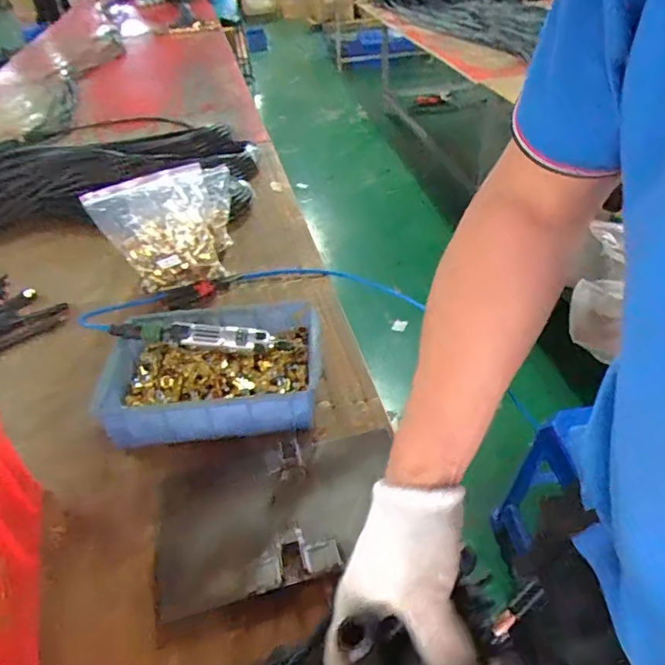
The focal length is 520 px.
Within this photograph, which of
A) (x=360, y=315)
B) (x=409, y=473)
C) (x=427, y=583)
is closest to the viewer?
(x=427, y=583)

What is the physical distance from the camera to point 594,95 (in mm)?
310

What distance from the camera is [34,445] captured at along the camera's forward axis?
0.694 meters

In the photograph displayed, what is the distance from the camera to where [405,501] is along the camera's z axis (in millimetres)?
350

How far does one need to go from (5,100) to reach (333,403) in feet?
7.824

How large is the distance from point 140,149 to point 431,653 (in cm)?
133.1

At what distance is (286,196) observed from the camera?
131.5 cm

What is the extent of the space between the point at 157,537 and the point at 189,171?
0.591 metres

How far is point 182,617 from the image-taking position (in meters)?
0.531

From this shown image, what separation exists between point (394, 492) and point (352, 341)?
0.476 metres

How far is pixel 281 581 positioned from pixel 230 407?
0.217 meters

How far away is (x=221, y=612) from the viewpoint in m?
0.533

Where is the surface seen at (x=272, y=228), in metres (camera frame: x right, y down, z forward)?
(-0.139, -0.242, 1.200)

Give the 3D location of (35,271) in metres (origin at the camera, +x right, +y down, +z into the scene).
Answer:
(-0.582, -0.121, 1.015)

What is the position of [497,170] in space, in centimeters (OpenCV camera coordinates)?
(12.8, -12.6, 40.1)

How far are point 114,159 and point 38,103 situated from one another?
1294mm

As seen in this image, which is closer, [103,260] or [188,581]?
[188,581]

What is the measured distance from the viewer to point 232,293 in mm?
956

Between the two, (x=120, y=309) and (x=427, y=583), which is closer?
(x=427, y=583)

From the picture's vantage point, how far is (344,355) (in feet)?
2.634

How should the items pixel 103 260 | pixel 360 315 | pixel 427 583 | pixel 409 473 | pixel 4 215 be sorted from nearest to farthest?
pixel 427 583
pixel 409 473
pixel 103 260
pixel 4 215
pixel 360 315

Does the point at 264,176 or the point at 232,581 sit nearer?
the point at 232,581

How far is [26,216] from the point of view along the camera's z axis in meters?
1.254
